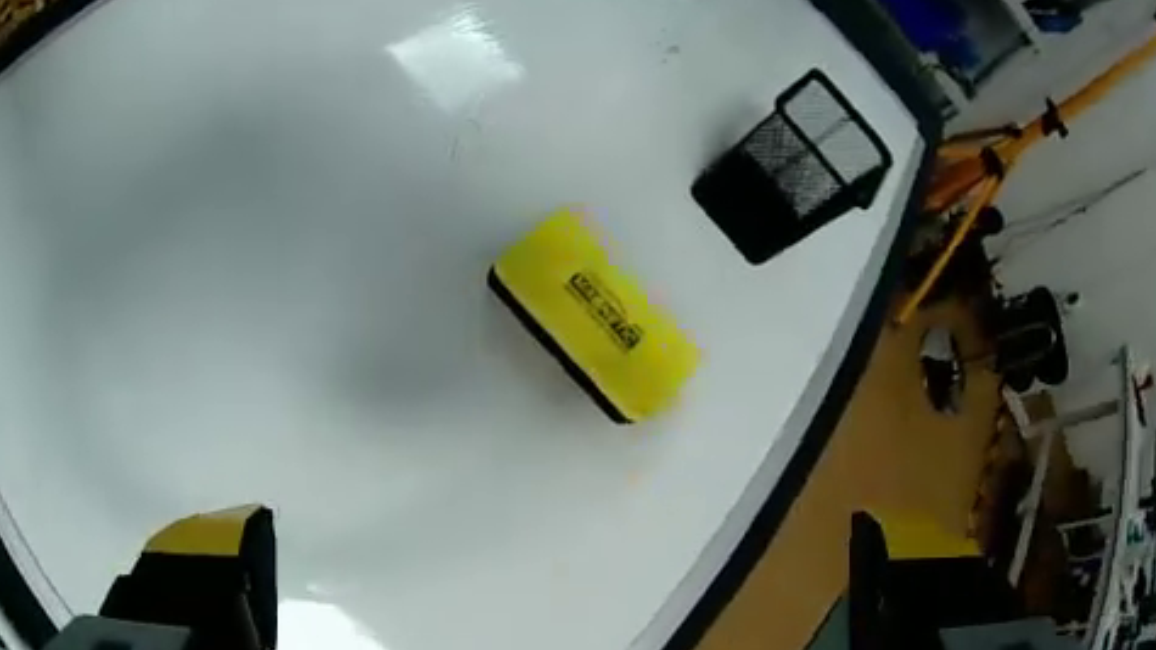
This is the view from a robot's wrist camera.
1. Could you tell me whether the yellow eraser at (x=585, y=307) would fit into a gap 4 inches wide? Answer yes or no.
yes
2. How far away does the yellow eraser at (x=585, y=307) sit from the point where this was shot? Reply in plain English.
9.7 inches from the camera.
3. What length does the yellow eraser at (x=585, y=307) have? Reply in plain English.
Roughly 4.3 inches at its longest.
